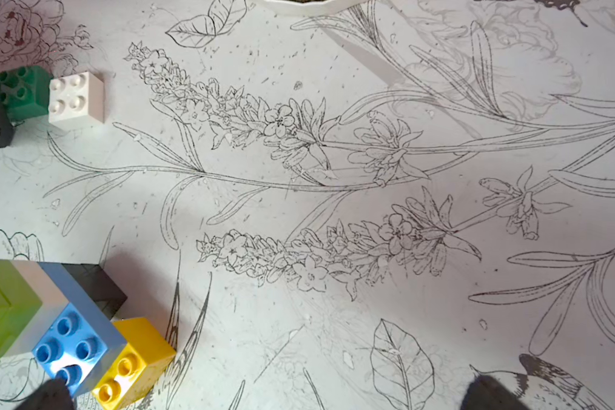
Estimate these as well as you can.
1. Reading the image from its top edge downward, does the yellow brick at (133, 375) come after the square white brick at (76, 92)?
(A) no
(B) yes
(B) yes
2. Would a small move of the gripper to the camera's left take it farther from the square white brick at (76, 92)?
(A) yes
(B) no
(B) no
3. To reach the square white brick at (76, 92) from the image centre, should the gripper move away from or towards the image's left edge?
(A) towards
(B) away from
(A) towards
